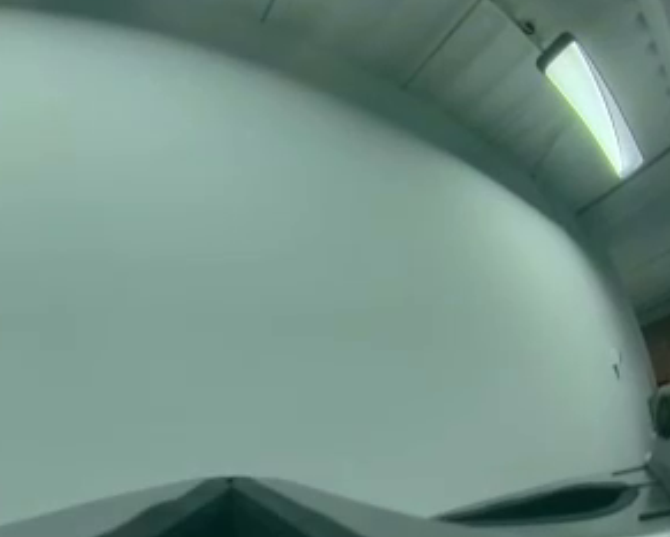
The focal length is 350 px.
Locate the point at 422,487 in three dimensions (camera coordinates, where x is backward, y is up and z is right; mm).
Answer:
(-520, -347, 161)

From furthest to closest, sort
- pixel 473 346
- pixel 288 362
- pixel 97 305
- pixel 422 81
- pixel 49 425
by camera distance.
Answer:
pixel 422 81, pixel 473 346, pixel 288 362, pixel 97 305, pixel 49 425

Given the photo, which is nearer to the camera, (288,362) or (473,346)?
(288,362)

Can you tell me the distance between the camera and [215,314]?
449mm

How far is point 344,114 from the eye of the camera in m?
0.960

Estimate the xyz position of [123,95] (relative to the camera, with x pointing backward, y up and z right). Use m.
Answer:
(-0.554, 0.348, -0.379)

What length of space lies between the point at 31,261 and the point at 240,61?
2.473 feet

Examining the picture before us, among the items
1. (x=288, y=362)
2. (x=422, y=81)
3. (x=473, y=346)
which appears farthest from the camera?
(x=422, y=81)

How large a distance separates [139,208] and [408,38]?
3.989ft

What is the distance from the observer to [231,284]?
489 mm

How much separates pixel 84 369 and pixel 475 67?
1.628m

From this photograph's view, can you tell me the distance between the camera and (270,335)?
1.596ft

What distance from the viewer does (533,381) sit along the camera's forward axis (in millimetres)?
888

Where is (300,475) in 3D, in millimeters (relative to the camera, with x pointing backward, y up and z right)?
(-409, -269, -33)

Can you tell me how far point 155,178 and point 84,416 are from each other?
379 millimetres

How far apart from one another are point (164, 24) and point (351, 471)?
1.098 metres

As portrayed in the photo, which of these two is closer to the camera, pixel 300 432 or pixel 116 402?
pixel 116 402

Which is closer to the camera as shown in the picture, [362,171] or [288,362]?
[288,362]

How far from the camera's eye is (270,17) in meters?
1.065

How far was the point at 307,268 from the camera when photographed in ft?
1.945

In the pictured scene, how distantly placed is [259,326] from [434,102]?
134.5cm

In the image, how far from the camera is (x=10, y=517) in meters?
0.187

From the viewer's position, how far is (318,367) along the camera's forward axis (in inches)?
20.04
